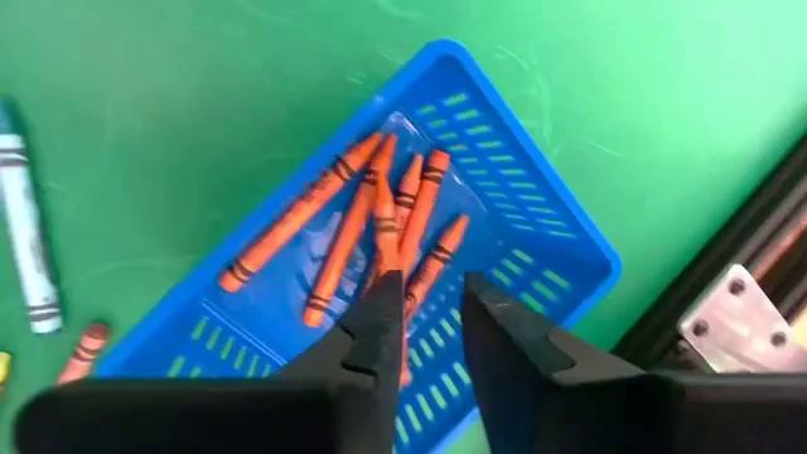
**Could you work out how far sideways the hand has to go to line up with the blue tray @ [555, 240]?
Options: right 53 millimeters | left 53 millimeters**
right 53 millimeters

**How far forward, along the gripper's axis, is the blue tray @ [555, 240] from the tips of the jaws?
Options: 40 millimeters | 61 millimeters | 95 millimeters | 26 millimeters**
61 millimeters

